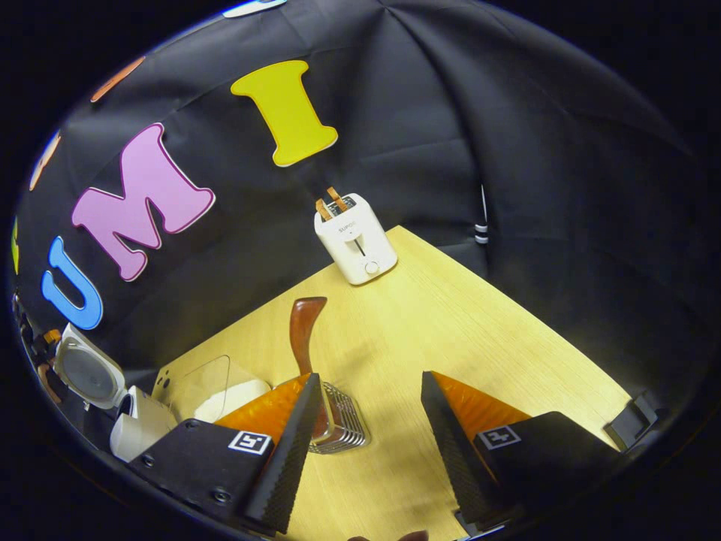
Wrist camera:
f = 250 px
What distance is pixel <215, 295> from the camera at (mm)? 595 mm
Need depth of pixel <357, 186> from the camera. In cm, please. 59 cm
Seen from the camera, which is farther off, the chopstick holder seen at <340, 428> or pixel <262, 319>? pixel <262, 319>
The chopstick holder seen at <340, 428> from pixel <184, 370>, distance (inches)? 29 in
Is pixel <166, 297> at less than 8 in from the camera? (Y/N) N
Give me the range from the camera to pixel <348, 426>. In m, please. 0.20 m
